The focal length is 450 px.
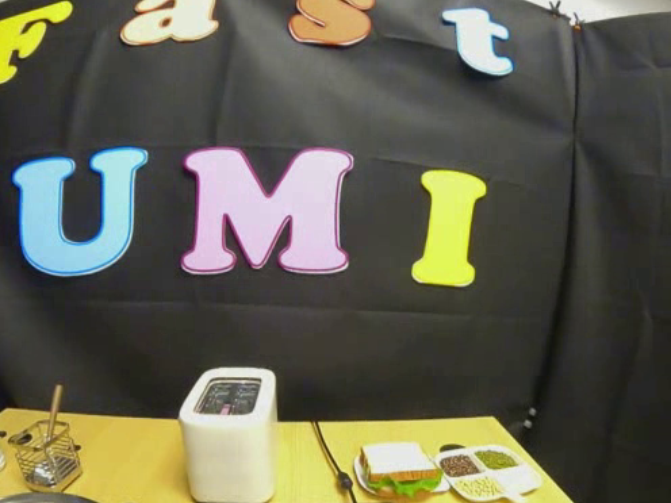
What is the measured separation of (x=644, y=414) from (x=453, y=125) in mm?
948

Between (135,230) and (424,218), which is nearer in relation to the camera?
(135,230)

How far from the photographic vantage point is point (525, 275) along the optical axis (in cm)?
110.2

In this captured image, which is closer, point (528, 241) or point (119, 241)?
point (119, 241)

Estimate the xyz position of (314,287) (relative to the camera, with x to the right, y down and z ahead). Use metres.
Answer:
(-0.048, 0.093, 1.006)

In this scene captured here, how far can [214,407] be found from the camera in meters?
0.57

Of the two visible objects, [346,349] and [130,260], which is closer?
[130,260]

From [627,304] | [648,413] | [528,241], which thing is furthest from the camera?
[528,241]

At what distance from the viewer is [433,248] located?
1054 millimetres

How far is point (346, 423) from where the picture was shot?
0.84 meters

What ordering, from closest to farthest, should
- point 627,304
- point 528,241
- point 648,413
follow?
1. point 648,413
2. point 627,304
3. point 528,241

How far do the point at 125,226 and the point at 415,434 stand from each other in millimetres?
809

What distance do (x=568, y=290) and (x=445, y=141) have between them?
22.57 inches

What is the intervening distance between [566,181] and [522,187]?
0.524 ft

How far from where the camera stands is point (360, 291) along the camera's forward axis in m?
1.02

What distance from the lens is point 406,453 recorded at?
62.0cm

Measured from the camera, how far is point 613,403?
89.2cm

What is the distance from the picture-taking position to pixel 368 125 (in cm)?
101.6

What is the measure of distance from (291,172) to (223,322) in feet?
1.37

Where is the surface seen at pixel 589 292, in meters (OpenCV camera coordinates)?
(0.686, 0.090, 1.040)

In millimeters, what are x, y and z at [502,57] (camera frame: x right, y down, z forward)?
(448, -660, 1058)

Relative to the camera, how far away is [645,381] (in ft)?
2.70

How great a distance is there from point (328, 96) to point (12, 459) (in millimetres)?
1121
